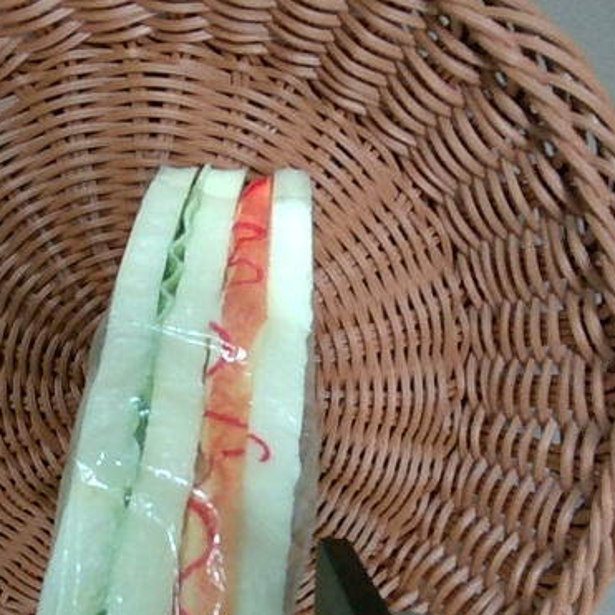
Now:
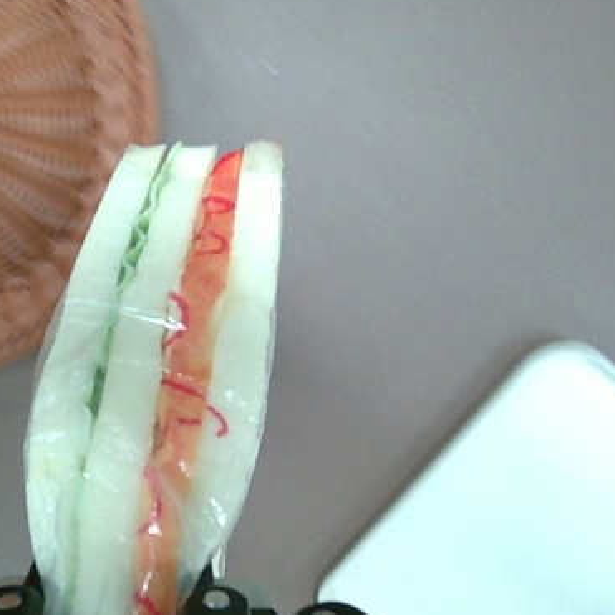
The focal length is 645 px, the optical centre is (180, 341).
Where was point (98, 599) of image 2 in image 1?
moved
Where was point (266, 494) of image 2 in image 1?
out of view
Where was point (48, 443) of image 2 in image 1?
moved
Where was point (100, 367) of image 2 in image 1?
moved
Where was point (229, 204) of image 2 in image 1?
moved
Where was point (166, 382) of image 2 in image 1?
moved
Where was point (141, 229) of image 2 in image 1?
moved
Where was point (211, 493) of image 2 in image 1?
moved
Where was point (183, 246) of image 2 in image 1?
moved
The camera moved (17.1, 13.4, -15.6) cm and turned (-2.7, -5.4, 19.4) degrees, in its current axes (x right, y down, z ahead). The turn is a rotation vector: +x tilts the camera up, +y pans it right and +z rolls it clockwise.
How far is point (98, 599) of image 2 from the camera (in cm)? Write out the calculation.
In image 1: it moved, so can't triangulate
Estimated depth ≈ 12.3 cm
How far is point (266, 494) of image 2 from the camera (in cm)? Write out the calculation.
In image 1: out of view, so can't triangulate
Estimated depth ≈ 45.2 cm
